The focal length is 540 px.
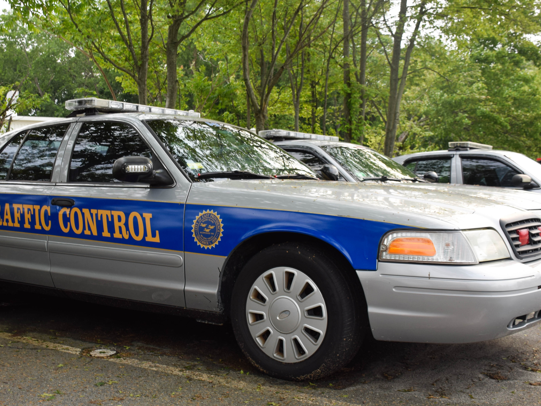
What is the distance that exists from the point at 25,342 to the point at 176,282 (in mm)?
1325

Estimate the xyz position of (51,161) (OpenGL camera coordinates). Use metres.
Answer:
(-1.74, 0.33, -4.22)

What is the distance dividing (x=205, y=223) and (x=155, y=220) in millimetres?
390

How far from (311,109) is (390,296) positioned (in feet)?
65.0

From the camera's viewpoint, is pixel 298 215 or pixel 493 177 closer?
pixel 298 215

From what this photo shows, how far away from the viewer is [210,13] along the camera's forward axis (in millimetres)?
10791

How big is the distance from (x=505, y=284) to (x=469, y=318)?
0.82ft

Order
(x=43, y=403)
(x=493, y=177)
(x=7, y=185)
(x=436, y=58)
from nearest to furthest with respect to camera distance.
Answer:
1. (x=43, y=403)
2. (x=7, y=185)
3. (x=493, y=177)
4. (x=436, y=58)

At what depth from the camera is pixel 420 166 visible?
863cm

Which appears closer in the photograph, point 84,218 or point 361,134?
point 84,218

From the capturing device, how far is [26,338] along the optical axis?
13.0ft

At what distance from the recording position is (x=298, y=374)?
3074 mm

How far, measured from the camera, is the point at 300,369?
3.07 metres

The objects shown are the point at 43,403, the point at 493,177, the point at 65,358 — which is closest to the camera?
the point at 43,403

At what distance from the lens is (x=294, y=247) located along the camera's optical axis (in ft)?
10.2

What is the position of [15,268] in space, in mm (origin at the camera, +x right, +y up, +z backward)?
(-2059, -527, -4274)

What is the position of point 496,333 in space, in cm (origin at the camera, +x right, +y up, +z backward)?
(115, -67, -286)

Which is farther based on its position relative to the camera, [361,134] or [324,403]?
[361,134]

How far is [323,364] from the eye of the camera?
2994 mm

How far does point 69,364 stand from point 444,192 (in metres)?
2.70

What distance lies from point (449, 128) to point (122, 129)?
26.4 metres

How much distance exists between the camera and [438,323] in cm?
282

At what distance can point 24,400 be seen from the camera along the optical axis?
2807 millimetres
